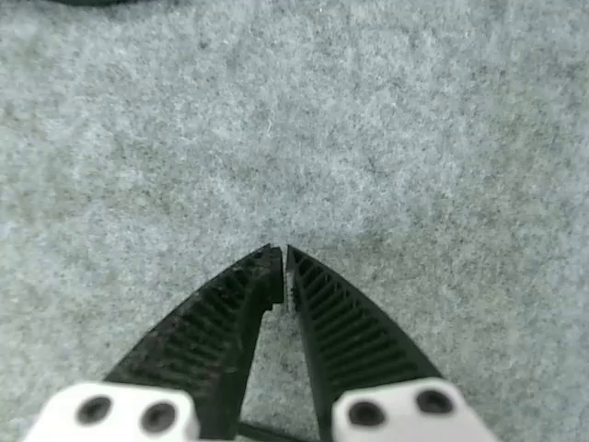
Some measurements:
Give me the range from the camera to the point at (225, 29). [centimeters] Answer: 13.1 cm
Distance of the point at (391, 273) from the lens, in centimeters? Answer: 13.9 cm
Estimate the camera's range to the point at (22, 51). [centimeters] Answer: 12.6 cm
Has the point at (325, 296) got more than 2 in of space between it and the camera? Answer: Yep
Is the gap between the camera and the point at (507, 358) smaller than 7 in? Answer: Yep
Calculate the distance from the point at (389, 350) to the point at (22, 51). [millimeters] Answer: 134 mm
